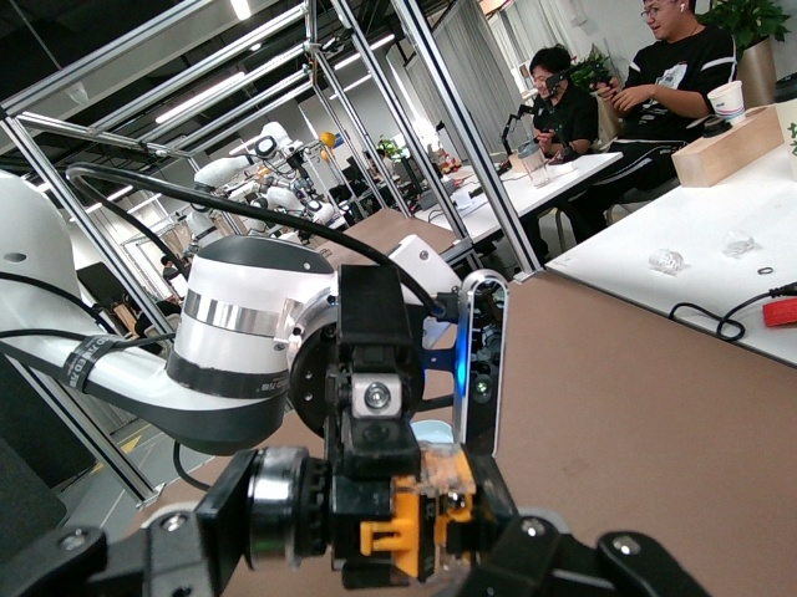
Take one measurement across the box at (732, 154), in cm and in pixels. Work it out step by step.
Actual size ≈ 9.8 cm
Opposite edges: (721, 134), (740, 168)
Size in the image = sqrt((740 - 721)^2 + (168 - 134)^2) = 39 px
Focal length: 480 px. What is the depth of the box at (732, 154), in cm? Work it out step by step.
Depth = focal length * actual size / size in the image = 480 * 9.8 / 39 = 120.6 cm
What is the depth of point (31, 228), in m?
0.366
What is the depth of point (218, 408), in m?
0.306
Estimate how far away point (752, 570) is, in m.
0.420
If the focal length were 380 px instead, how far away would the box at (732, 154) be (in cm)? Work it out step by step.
Depth = focal length * actual size / size in the image = 380 * 9.8 / 39 = 95.5 cm
